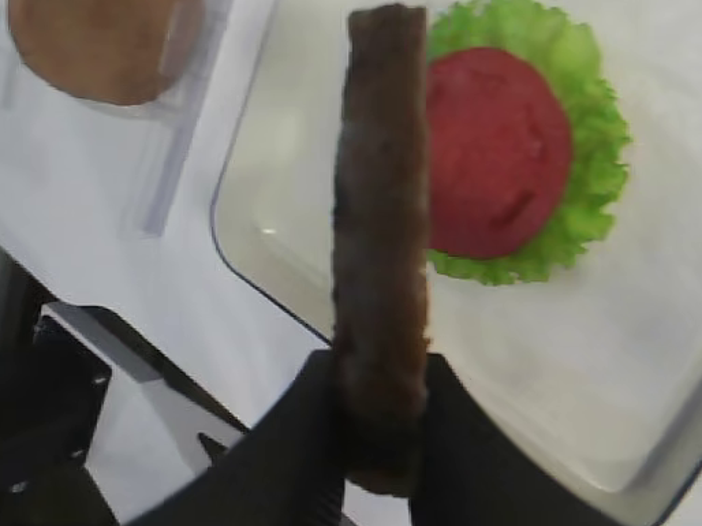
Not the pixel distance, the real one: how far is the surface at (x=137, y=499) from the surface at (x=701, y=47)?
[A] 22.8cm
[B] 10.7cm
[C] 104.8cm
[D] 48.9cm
[D] 48.9cm
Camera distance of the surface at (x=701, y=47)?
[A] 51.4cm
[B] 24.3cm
[B] 24.3cm
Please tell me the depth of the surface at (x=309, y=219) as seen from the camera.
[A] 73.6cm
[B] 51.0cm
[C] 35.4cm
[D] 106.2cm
[C] 35.4cm
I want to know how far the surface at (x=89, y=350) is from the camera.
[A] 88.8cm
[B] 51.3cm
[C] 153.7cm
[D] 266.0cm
[B] 51.3cm
